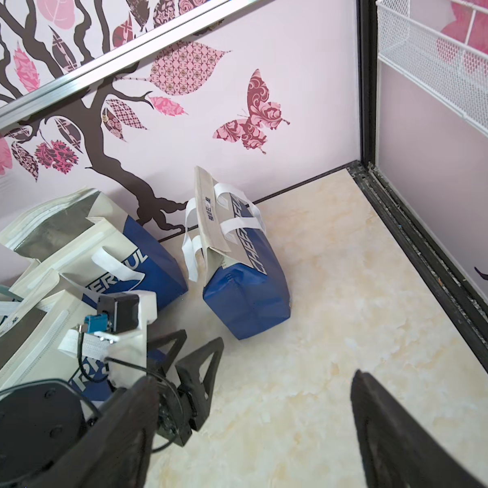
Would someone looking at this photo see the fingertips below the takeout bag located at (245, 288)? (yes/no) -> yes
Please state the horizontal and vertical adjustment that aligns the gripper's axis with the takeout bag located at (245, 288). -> left by 17 millimeters / down by 188 millimeters
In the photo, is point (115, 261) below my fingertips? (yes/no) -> no
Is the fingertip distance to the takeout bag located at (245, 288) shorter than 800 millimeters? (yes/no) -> yes
